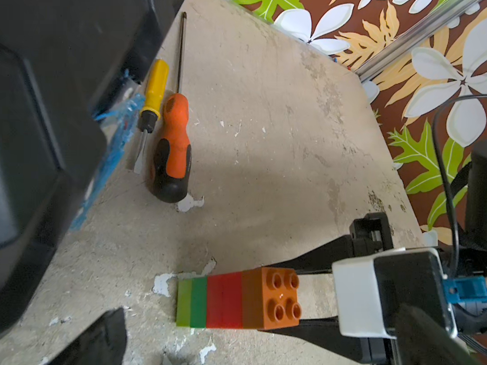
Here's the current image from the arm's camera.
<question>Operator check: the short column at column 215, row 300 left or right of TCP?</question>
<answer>Left.</answer>
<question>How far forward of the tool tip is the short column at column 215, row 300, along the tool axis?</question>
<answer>Approximately 8.2 cm.</answer>
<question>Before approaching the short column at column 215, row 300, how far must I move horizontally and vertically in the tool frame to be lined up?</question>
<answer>Left by 3.4 cm, down by 9.0 cm.</answer>
